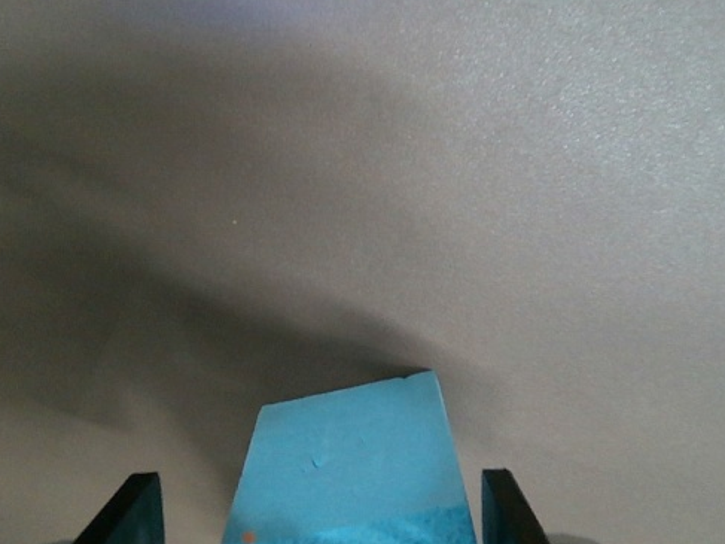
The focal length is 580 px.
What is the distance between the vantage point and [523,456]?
187 millimetres

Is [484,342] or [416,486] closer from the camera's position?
[416,486]

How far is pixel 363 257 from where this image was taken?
0.547 ft

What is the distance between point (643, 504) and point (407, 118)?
0.150 meters

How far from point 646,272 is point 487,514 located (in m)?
0.083

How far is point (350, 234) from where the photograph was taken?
165 millimetres

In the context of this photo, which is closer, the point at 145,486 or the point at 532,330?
the point at 145,486

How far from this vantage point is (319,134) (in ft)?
0.511

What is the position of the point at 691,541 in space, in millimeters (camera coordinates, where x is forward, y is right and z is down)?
(197, 113, 93)

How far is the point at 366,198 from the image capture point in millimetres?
161

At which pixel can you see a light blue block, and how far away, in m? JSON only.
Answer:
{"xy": [355, 501], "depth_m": 0.128}

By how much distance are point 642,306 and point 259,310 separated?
0.113 m

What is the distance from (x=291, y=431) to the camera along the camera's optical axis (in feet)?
0.531

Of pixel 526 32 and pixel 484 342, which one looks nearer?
pixel 526 32

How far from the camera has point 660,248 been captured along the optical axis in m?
0.164

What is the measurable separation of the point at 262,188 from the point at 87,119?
0.051 meters

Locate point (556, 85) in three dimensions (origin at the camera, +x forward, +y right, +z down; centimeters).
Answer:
(15.1, 5.1, -4.9)

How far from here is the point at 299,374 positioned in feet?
0.586
